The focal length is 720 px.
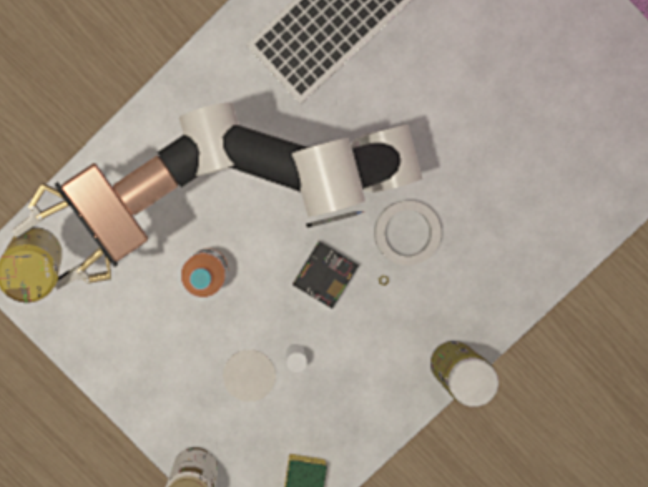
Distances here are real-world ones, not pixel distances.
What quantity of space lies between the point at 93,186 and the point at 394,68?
0.550 meters

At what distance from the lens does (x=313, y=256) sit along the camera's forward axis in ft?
3.833

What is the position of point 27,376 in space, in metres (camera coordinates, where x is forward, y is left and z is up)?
(2.002, 0.855, -0.386)

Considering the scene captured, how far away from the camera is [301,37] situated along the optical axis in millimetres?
1149

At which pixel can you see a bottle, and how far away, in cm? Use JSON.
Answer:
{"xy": [205, 273], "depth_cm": 104.5}

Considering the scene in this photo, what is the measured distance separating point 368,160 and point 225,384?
498 mm

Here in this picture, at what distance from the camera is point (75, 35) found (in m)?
1.938

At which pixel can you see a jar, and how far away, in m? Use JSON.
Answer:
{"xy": [464, 373], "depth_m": 1.097}

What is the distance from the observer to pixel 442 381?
113.6cm

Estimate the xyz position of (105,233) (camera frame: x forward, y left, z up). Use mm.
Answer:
(887, 276, 12)

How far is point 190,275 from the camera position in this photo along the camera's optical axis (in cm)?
106.4

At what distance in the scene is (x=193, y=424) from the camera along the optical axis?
3.944ft

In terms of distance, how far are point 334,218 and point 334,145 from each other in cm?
35.3

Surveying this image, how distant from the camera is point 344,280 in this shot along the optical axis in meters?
1.175

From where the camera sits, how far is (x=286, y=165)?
33.88 inches
